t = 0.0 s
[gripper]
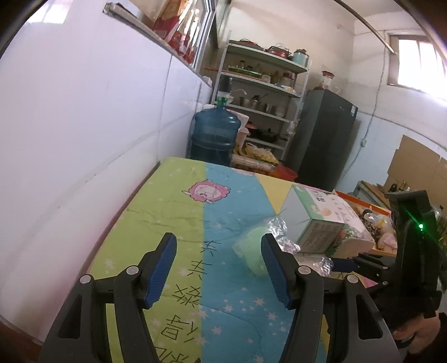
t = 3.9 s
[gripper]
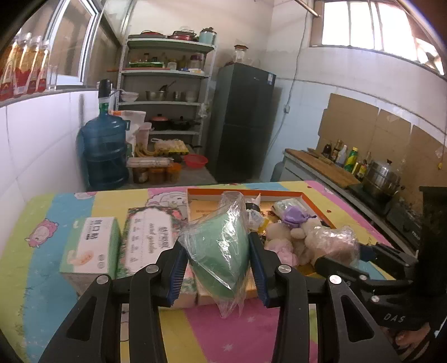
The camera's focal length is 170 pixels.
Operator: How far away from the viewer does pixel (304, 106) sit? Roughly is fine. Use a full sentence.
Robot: The distance between the lens and pixel (304, 106) is 1.60 m.
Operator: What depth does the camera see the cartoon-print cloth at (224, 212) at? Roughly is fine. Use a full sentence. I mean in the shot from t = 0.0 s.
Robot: The depth of the cartoon-print cloth at (224, 212) is 0.28 m.
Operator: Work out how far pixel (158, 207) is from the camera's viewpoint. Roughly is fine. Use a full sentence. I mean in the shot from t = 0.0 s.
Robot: The estimated depth of pixel (158, 207) from the camera is 0.25 m.
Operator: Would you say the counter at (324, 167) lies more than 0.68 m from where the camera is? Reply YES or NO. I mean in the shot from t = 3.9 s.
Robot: YES
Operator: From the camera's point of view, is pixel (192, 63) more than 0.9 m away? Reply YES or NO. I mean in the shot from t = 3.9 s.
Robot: YES
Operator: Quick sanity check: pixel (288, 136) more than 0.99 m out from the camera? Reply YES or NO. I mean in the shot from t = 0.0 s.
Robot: YES
